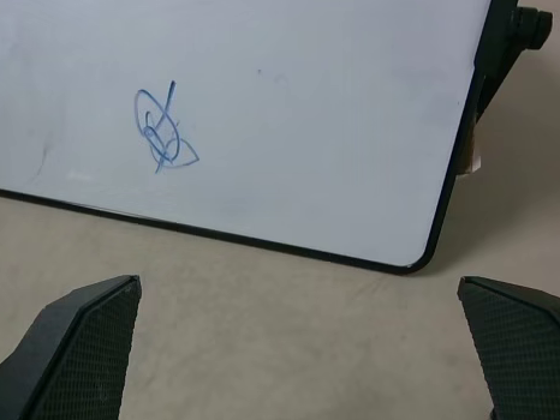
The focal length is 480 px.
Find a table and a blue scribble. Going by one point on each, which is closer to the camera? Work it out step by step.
Table: at (266, 363), depth ≈ 19.2 cm
Blue scribble: at (162, 130), depth ≈ 22.1 cm
Depths: 19.2 < 22.1
Closer to the camera: table
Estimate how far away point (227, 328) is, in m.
0.203
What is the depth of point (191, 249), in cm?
23.3
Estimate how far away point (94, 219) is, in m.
0.247
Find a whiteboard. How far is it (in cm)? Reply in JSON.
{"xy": [228, 88], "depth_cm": 20.6}
